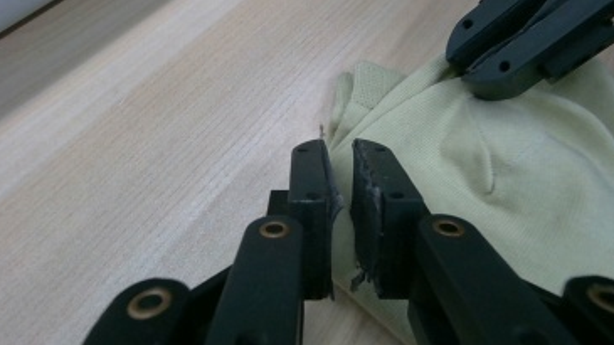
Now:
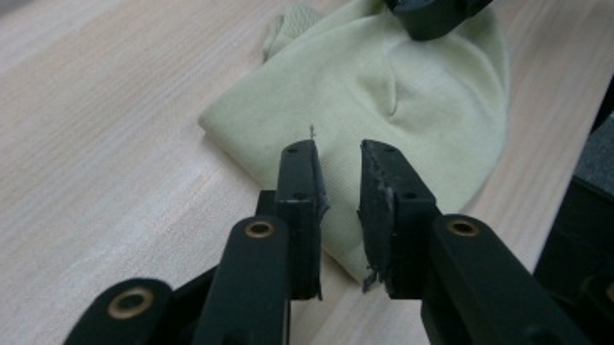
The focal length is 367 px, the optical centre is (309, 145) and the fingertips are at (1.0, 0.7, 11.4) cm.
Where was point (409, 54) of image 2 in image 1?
[502, 122]
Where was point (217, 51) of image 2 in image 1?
[277, 116]
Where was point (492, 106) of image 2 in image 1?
out of view
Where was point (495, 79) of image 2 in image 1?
[613, 144]
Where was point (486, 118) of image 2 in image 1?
[612, 193]
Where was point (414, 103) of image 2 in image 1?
[517, 179]
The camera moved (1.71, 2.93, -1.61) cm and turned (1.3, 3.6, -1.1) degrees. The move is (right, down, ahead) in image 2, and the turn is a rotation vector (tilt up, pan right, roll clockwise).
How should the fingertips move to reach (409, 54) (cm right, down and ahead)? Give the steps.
In image 1: (502, 122)
Lens distortion: small
Without the rotation = (502, 122) rotated by (-1.3, -3.6, 1.1) degrees = (474, 134)
Parallax in y = 134 - 54 = 80 px
Pixels from centre = 134 - 145 = -11 px
Depth = (focal length * move down - pixels from centre * move ahead) / parallax = (367 * 2.93 - (-11) * (-1.61)) / 80 = (1075.31 - 17.71) / 80 = 1057.6 / 80 = 13.2 cm
Right of the camera = (x - centre x) * depth / focal length = (409 - 309) * 13.2 / 367 = 3.6 cm
Down from the camera = (y - centre y) * depth / focal length = (54 - 145) * 13.2 / 367 = -3.3 cm
Offset = (right, down, depth) - fingertips = (3.6, -3.3, 13.2) - (1.0, 0.7, 11.4) = (2.6, -4.0, 1.8) cm
Between the fingers? no
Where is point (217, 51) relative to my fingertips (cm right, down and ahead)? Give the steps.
In image 1: (277, 116)
Lens distortion: small
Without the rotation = (277, 116) rotated by (-1.3, -3.6, 1.1) degrees = (254, 123)
Parallax in y = 123 - 51 = 72 px
Pixels from centre = 123 - 145 = -22 px
Depth = (focal length * move down - pixels from centre * move ahead) / parallax = (367 * 2.93 - (-22) * (-1.61)) / 72 = (1075.31 - 35.42) / 72 = 1039.89 / 72 = 14.4 cm
Right of the camera = (x - centre x) * depth / focal length = (217 - 309) * 14.4 / 367 = -3.6 cm
Down from the camera = (y - centre y) * depth / focal length = (51 - 145) * 14.4 / 367 = -3.7 cm
Offset = (right, down, depth) - fingertips = (-3.6, -3.7, 14.4) - (1.0, 0.7, 11.4) = (-4.6, -4.4, 3.0) cm
Between the fingers? no
